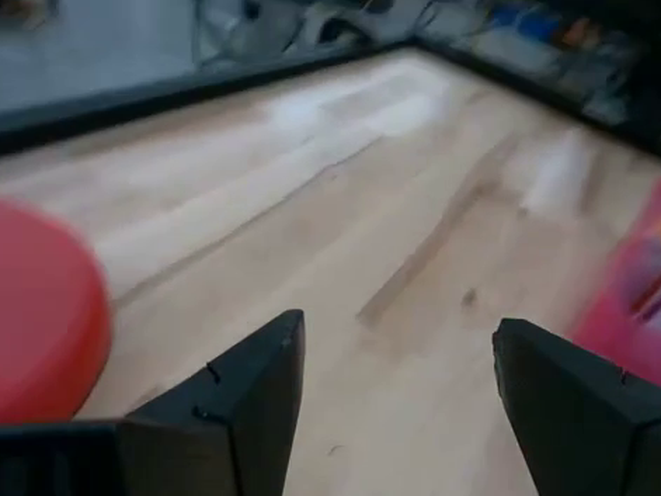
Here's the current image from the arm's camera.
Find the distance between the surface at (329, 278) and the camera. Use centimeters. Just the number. 30.8
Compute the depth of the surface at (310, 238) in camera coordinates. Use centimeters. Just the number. 33.9
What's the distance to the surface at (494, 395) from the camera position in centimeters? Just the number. 25.9
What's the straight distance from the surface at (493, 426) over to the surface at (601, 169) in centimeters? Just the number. 50.9
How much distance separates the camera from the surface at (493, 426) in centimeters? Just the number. 24.2
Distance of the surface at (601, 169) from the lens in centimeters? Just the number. 60.6
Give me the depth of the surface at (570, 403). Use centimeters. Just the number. 6.9
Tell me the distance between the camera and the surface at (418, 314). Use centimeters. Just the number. 29.9
